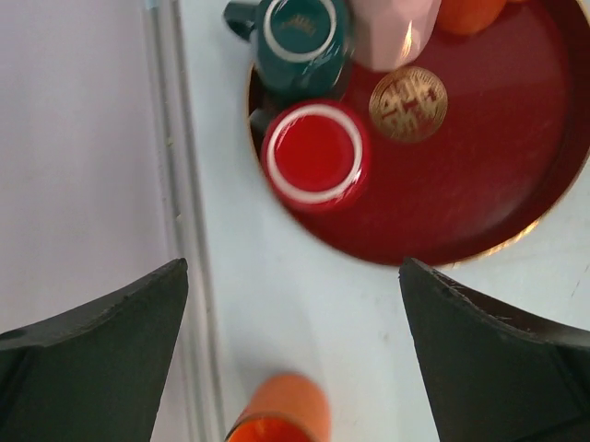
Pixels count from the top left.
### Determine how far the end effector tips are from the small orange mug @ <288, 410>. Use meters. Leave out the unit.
0.198

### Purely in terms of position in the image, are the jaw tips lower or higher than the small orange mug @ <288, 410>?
higher

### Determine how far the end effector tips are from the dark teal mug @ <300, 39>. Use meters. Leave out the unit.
0.162

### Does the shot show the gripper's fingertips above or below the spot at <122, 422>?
above

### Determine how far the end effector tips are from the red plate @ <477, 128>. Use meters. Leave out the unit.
0.264

